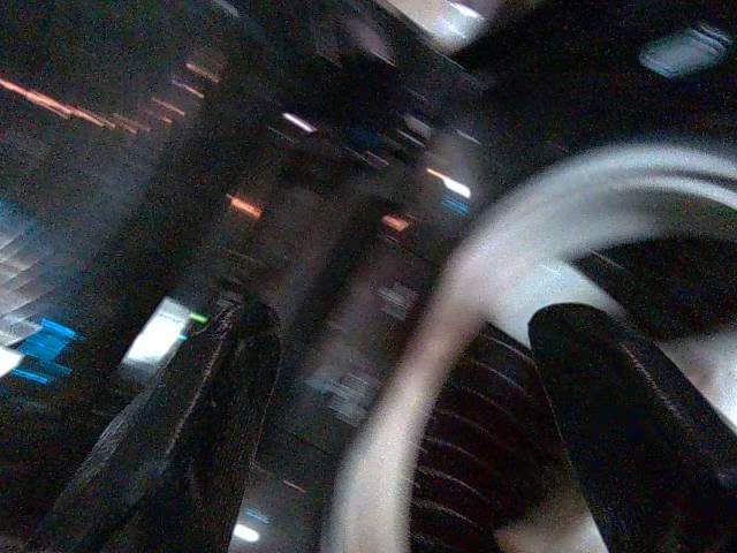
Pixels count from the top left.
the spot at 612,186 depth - 36 cm.
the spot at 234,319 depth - 8 cm.
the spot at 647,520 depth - 7 cm.
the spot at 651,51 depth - 30 cm.
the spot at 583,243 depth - 41 cm.
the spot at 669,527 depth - 6 cm.
